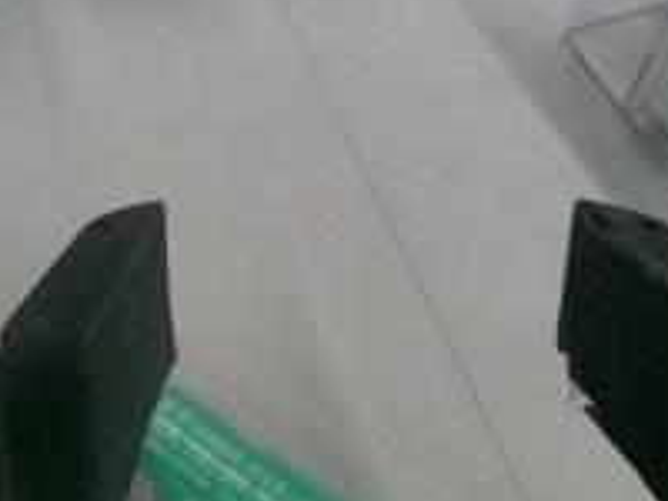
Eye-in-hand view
the point at column 95, row 462 depth: 0.07 m
the point at column 472, row 312 camera range: 0.21 m
3D dist the point at column 472, row 312 to the point at column 612, row 345: 0.12 m
the point at column 125, row 295 z-depth: 0.08 m
